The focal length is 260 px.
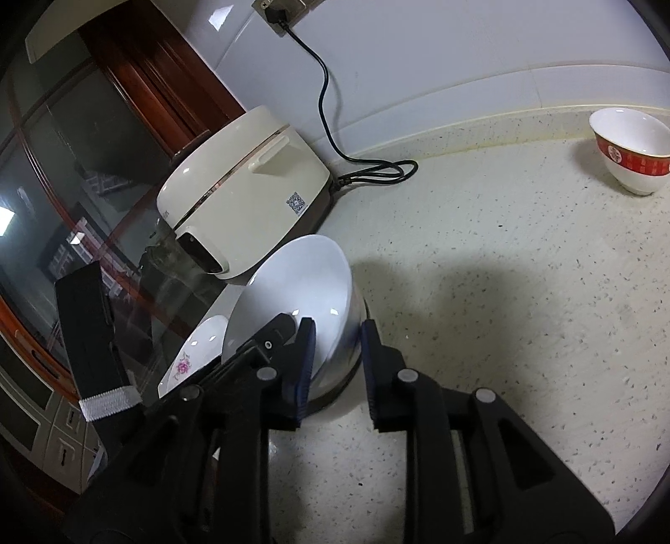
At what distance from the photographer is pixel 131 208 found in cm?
44.3

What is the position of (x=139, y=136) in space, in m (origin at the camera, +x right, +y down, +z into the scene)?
(-0.486, -0.308, 0.430)

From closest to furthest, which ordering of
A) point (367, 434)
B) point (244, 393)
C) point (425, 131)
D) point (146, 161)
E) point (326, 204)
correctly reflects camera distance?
point (244, 393) → point (367, 434) → point (425, 131) → point (326, 204) → point (146, 161)

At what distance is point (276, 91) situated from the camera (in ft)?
1.331

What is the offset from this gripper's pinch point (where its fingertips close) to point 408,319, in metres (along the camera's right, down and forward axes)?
(0.054, 0.008, 0.066)

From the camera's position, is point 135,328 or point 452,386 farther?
point 135,328

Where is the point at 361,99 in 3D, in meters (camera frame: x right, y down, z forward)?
(0.037, -0.258, 0.348)

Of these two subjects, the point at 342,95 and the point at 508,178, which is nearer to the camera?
the point at 508,178

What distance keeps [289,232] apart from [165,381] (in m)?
0.373

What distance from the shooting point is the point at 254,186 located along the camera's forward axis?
307 mm

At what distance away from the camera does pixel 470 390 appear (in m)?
0.127

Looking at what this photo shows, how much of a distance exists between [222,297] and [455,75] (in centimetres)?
52.2

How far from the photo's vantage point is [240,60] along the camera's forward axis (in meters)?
0.369

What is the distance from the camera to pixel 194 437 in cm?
5.0

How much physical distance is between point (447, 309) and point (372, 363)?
115mm

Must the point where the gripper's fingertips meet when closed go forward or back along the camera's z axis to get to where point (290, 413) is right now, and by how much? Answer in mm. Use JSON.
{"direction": "back", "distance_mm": 63}

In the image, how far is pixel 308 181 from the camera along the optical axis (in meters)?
0.365

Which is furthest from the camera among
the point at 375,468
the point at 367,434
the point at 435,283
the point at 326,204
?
the point at 326,204

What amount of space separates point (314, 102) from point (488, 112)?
28.9 centimetres

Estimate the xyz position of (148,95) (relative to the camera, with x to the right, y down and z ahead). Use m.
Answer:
(-0.476, -0.419, 0.405)

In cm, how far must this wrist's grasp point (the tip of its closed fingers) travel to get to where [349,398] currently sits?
7.8

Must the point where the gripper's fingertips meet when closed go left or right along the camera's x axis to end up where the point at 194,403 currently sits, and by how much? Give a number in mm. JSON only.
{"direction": "left", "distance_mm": 45}

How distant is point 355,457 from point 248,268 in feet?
0.871

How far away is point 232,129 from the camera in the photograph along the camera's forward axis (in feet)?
0.944

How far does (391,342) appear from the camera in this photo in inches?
7.45

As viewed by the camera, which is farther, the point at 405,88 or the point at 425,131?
the point at 425,131

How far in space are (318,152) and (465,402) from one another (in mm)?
503
